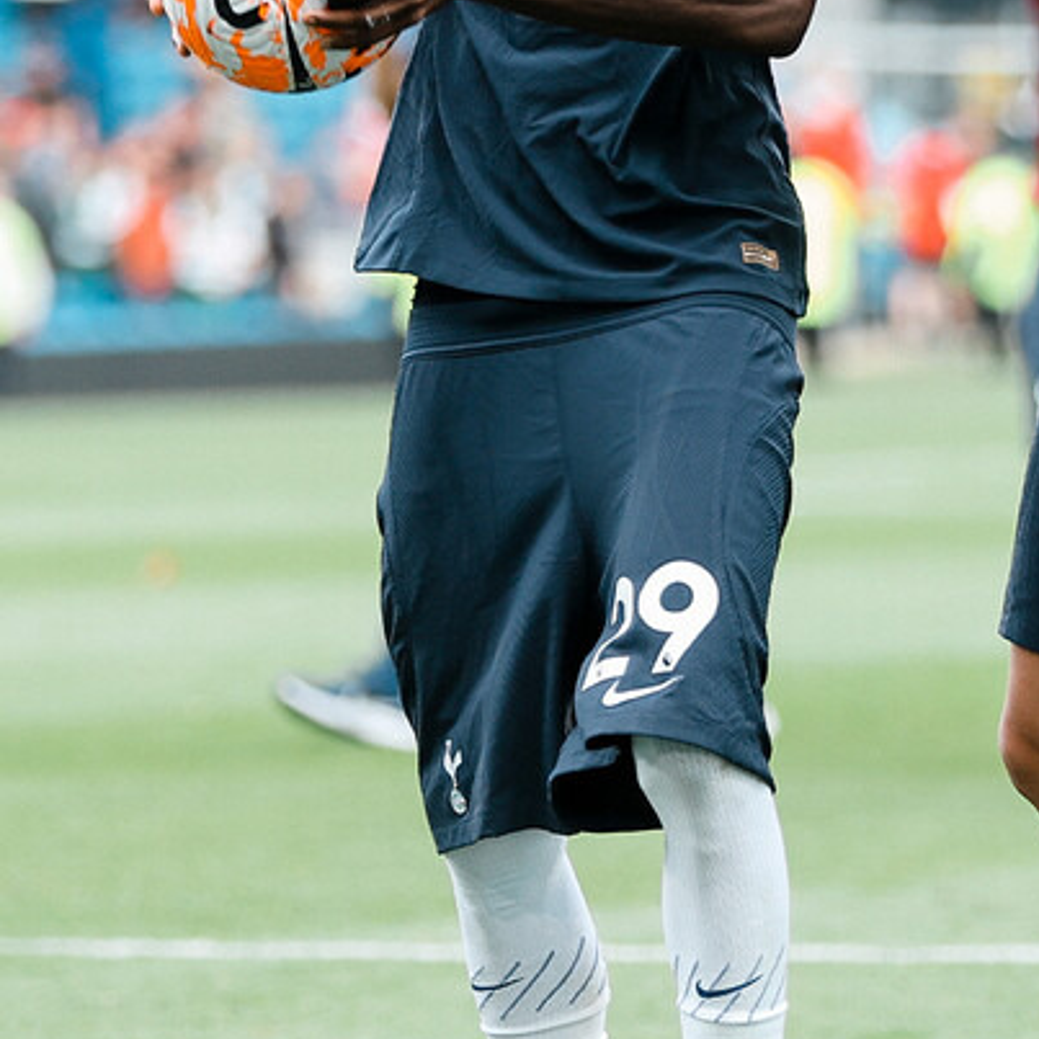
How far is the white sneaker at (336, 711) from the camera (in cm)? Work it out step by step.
Edge pixels: (276, 701), (401, 702)
Physical size across the line of sight ≈ 32.9 cm
Apparent size = √((401 − 276)² + (702 − 701)²) = 125 px
Focal length ≈ 6670 px
Depth = focal length × physical size / apparent size = 6670 × 32.9 / 125 = 1755.5 cm
